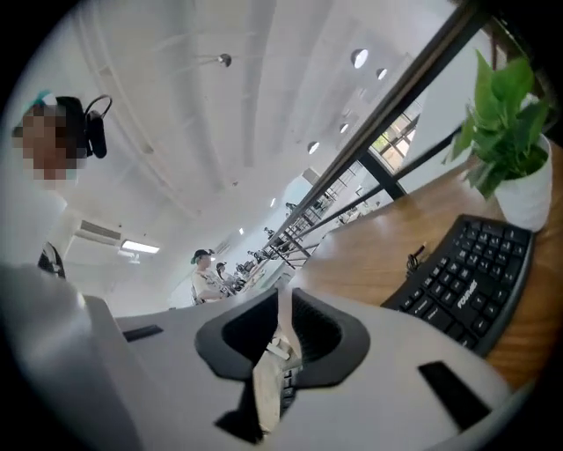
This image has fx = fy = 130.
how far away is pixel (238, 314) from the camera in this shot 6.3 cm
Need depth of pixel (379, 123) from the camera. 32.0 cm
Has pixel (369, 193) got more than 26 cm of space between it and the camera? yes
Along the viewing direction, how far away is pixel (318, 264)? 62.3 cm
